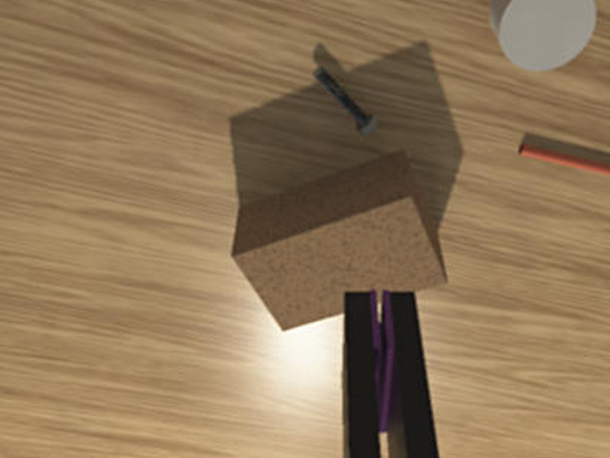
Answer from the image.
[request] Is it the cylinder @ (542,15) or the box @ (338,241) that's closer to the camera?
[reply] The cylinder is nearer.
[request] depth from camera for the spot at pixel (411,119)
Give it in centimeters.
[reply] 42.5 centimeters or so.
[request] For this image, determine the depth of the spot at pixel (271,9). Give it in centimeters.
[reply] The spot at pixel (271,9) sits about 38.5 centimeters away.
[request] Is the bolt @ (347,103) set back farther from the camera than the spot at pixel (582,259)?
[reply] no
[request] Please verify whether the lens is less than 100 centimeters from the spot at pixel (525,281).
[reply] yes
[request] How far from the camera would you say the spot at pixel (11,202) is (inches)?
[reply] It's roughly 18.6 inches from the lens.
